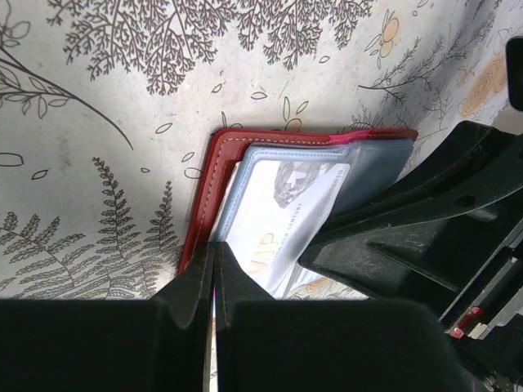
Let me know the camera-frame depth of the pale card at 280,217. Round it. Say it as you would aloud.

sixteen centimetres

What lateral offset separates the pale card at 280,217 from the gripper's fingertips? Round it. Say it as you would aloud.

three centimetres to the right

